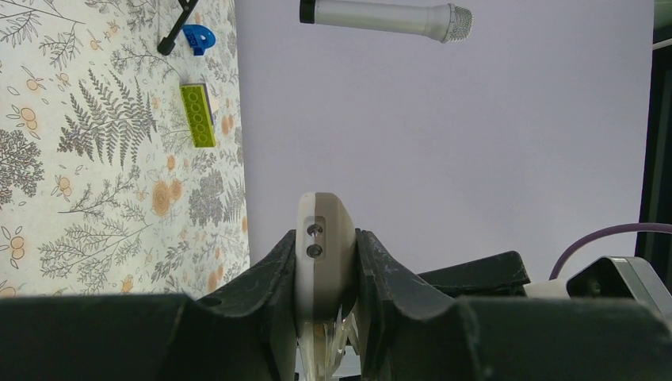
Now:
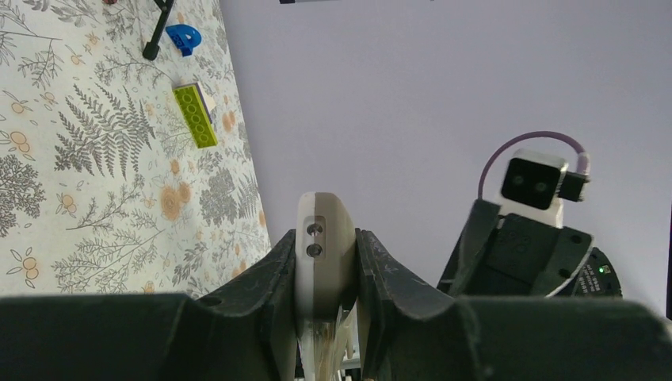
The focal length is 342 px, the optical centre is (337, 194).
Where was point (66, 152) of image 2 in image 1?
[70, 134]
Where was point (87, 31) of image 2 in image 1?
[110, 19]
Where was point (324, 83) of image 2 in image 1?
[325, 101]
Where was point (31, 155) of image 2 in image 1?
[37, 133]
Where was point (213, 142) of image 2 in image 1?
[211, 143]
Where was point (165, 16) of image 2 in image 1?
[186, 15]
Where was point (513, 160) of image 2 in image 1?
moved
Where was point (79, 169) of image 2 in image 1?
[80, 153]
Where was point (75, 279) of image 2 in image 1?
[59, 264]
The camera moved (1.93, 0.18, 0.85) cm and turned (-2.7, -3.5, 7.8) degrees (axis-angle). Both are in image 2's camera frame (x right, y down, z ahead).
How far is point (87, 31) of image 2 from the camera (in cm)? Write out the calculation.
Match in image 1: (110, 19)
Lens distortion: small
Without the rotation = (110, 19) rotated by (2.7, 3.5, -7.8) degrees = (112, 37)
Parallax in x = 112 − 87 = 25 px
Pixels from centre = 112 − 337 = -225 px
Depth = (focal length × move right − pixels from centre × move ahead) ÷ parallax = (342 × 1.93 − (-225) × 0.85) ÷ 25 = (660.06 − (-191.25)) ÷ 25 = 851.31 ÷ 25 = 34.1 cm
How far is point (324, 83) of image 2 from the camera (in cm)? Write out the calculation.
Match in image 1: (325, 101)
Lens distortion: small
Without the rotation = (325, 101) rotated by (2.7, 3.5, -7.8) degrees = (332, 85)
Parallax in x = 332 − 324 = 8 px, too small to triangulate
Estimated depth ≈ 78.9 cm
